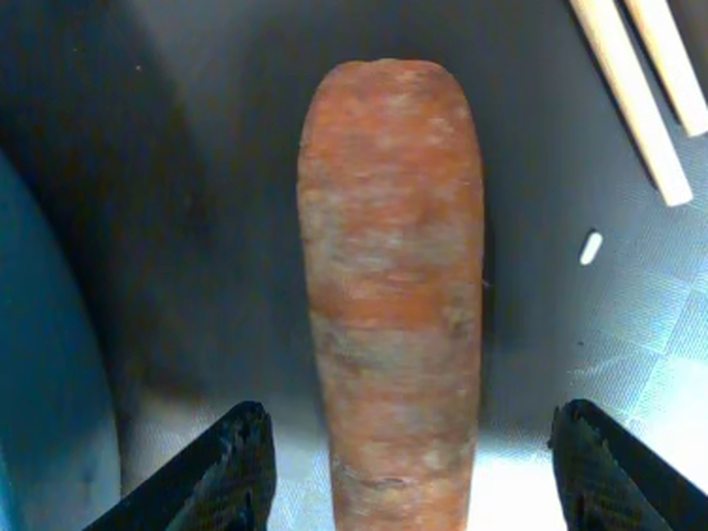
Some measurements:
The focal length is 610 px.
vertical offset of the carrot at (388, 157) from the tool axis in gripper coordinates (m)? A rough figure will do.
0.04 up
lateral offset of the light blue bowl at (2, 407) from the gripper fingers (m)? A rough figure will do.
0.05 to the left
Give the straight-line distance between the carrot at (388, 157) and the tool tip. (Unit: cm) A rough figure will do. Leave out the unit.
4
